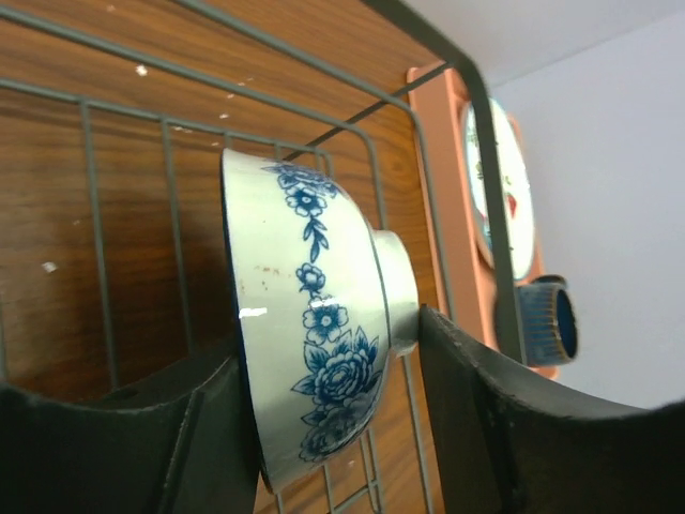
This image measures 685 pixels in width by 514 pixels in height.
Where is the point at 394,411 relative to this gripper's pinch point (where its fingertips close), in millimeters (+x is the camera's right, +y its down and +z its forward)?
(33, 89, 154)

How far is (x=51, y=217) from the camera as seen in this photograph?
155 millimetres

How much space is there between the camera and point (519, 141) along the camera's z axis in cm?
54.5

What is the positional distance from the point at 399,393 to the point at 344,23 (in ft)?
0.95

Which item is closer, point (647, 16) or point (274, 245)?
point (274, 245)

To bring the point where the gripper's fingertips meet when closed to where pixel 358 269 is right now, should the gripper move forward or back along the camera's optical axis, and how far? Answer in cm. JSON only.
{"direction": "back", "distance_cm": 3.0}

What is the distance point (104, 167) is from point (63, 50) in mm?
48

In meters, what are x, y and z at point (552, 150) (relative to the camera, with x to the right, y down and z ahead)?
(0.278, -0.156, 0.575)

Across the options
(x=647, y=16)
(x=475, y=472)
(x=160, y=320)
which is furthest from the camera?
(x=647, y=16)

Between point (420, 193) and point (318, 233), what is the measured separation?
0.937ft

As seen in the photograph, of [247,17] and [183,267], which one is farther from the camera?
[247,17]

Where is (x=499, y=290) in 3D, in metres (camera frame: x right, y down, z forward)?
(0.075, 0.014, 0.212)

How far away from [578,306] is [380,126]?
0.40 meters

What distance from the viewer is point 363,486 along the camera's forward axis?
0.868ft

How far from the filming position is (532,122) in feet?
1.93

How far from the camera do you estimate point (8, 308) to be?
0.14 meters

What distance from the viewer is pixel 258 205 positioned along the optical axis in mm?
110

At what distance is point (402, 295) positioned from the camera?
0.13 metres

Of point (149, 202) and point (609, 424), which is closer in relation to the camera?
point (609, 424)

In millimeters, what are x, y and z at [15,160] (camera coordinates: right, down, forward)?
(-120, -37, 149)

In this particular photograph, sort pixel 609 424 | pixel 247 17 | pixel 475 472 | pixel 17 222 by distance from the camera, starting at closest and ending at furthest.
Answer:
pixel 609 424
pixel 475 472
pixel 17 222
pixel 247 17

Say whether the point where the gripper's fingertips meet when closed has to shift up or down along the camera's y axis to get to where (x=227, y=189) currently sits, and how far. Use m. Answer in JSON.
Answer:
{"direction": "up", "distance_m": 0.037}

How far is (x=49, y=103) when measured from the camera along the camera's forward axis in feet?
0.52

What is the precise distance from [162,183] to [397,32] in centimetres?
31.0

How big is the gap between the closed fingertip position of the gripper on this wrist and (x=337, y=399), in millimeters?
41

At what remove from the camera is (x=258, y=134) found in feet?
0.79

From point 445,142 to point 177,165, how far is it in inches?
10.02
